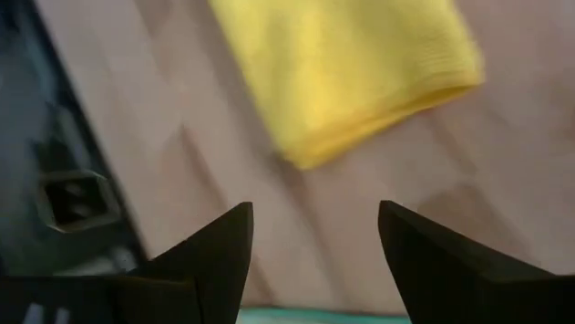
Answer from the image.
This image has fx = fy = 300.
Question: Going by depth from the camera, is pixel (56,56) the nearer one relative to pixel (162,312)?
Answer: No

Question: How far does the camera sit from pixel (145,24)? Roughly is fine.
Answer: 215 millimeters

Question: Is pixel (478,196) more remote from the camera than pixel (210,18)?
Answer: No

